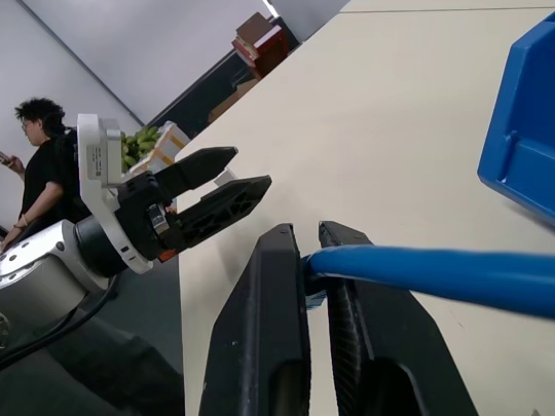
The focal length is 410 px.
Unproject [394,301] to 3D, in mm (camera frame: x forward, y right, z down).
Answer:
(68, 19, 16)

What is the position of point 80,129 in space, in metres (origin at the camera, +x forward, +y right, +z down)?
(0.236, -0.117, -0.046)

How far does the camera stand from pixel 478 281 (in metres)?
0.047

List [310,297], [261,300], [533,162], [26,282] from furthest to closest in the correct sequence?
[26,282] > [533,162] > [310,297] > [261,300]

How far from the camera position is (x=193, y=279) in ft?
1.122

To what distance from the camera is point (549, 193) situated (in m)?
0.142

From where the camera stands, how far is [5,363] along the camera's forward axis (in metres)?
0.272

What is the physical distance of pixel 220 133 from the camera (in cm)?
57.8

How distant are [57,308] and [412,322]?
0.262 m

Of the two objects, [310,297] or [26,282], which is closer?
[310,297]

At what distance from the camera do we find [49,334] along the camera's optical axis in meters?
0.278

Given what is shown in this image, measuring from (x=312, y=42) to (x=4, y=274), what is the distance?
503mm

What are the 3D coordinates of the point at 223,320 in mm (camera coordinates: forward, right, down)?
(68, -9, 19)

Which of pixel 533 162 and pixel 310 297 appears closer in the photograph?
pixel 310 297

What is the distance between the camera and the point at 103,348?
0.782m

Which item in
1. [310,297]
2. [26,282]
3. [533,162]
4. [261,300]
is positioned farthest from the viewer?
[26,282]

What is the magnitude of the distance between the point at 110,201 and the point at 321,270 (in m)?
0.214

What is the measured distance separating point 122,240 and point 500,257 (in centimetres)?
25.0

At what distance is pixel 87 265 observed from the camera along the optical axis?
26.8 cm

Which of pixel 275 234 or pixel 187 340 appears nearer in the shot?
pixel 275 234

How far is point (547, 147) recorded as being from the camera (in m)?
0.144

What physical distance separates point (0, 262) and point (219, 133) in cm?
36.4

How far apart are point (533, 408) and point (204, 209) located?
0.641ft
